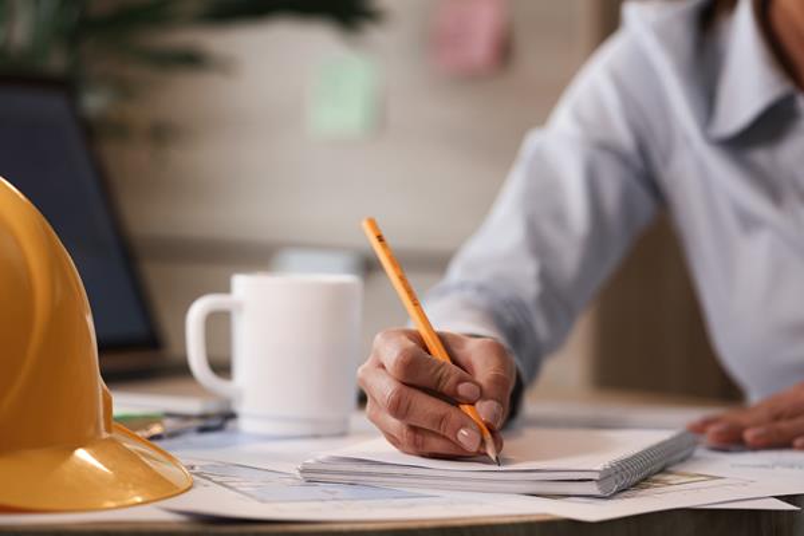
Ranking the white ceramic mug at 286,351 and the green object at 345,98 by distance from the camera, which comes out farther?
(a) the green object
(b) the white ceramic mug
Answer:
(a)
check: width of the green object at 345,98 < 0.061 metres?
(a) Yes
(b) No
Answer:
(b)
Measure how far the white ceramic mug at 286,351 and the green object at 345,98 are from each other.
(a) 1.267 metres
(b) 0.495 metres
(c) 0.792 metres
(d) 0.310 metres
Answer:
(a)
